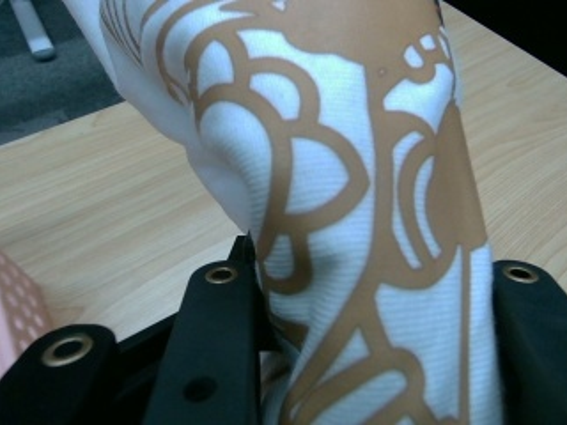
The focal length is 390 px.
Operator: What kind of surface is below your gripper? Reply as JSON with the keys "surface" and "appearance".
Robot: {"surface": "table", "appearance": "light wood grain"}
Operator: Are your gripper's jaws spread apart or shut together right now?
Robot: Your jaws are open, spread apart on either side of the item between them.
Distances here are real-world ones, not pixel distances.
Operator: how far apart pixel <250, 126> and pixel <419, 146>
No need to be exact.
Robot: roughly 3 centimeters
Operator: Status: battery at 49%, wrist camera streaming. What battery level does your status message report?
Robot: The battery is at 49%.
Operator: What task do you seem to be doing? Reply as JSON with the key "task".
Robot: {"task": "handling a patterned cloth"}
